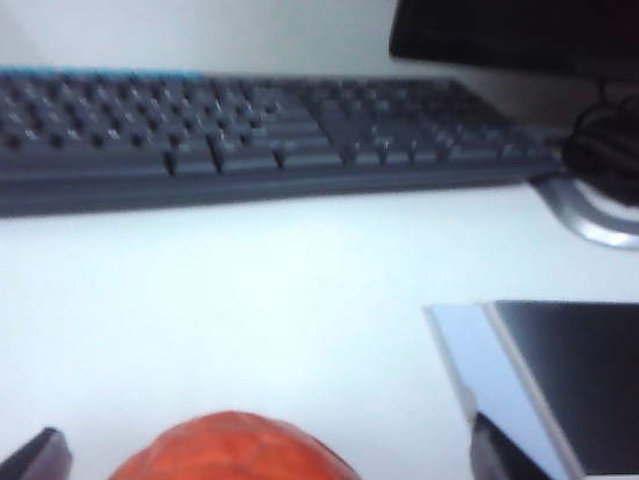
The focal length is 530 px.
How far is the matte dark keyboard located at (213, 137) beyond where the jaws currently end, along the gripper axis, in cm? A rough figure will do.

Estimated 21 cm.

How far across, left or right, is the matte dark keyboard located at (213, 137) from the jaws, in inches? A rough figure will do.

Maybe 2 in left.

